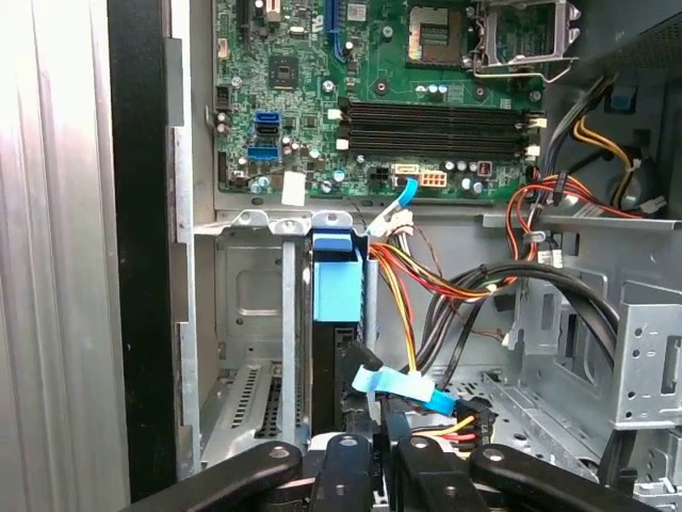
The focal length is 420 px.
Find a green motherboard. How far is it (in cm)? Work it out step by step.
Location: (356, 95)
Endpoints: (215, 100), (540, 100)
Apparent size = 540 − 215 = 325 px
True size ≈ 24.5 cm
Depth = focal length × true size ÷ apparent size = 420 × 24.5 ÷ 325 = 31.7 cm
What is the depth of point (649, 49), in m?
0.265
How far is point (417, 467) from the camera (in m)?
0.099
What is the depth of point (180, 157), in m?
0.163
